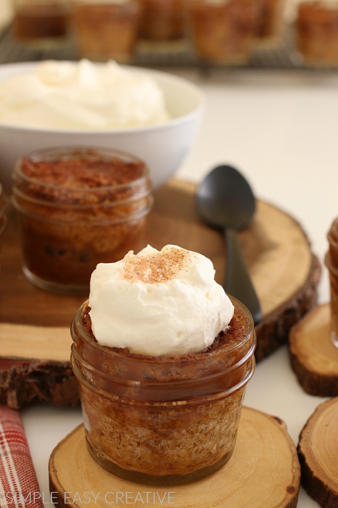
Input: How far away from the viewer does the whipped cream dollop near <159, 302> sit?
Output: 39.8 centimeters.
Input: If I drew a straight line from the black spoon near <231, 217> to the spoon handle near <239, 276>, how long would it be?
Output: 9.8 centimeters.
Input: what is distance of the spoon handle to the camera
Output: 53.5 centimeters.
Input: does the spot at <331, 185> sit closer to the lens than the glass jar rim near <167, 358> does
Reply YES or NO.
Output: NO.
